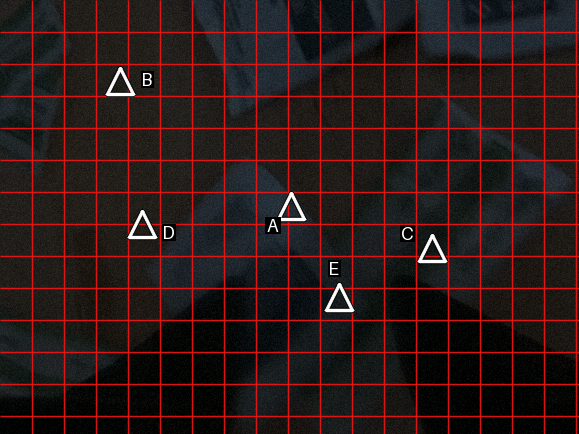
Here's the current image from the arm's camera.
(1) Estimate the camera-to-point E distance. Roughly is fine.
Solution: Close to 0.12 m.
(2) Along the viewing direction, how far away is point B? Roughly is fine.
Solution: The depth is 0.15 m.
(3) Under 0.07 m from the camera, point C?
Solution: no
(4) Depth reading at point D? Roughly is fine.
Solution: I'd say 0.15 m.
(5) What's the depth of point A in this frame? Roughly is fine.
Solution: Depth: 0.13 m.
